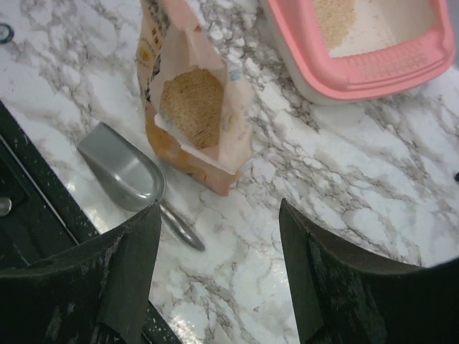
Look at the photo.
[request] Nudging the metal scoop near (131, 179) sideways with fingers on its left side in the camera's view: toward the gripper or away from the gripper?
1) toward the gripper 2) away from the gripper
[reply] 1)
[request] Is the metal scoop near (131, 179) in the direction the gripper goes when it moves left in the camera image?
1) yes 2) no
[reply] 1)
